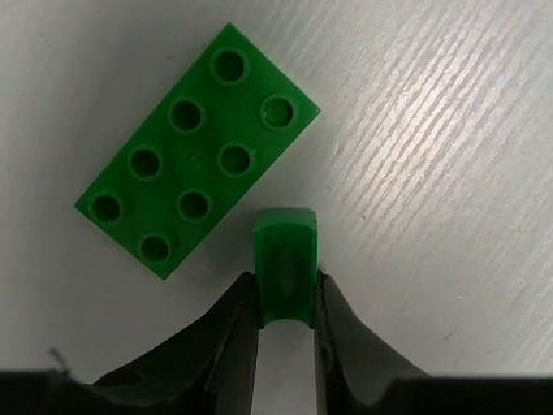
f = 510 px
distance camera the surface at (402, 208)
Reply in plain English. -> The camera is separated from the surface at (402, 208) by 5.6in.
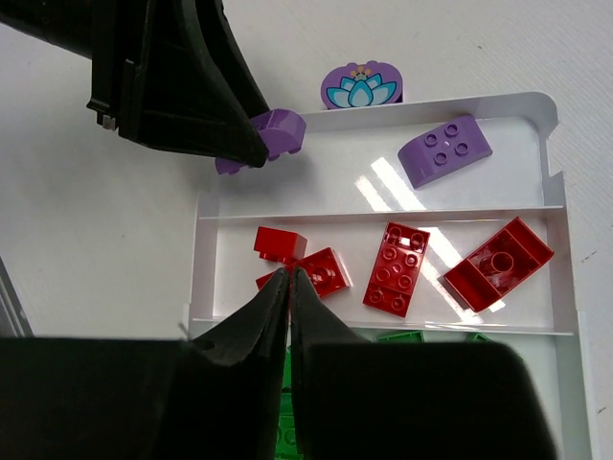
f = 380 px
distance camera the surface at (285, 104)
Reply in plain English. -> The camera is separated from the surface at (285, 104) by 13.2in.
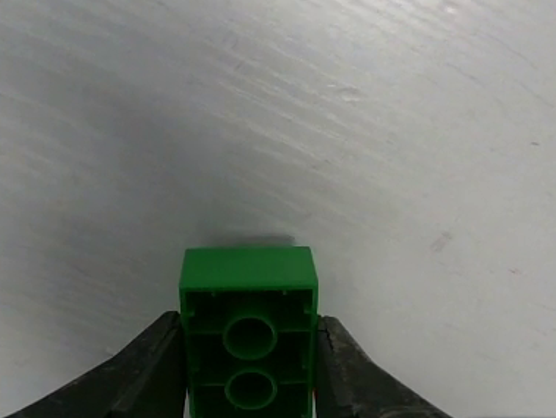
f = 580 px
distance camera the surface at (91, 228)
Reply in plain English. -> The camera is separated from the surface at (91, 228) by 5.8in.
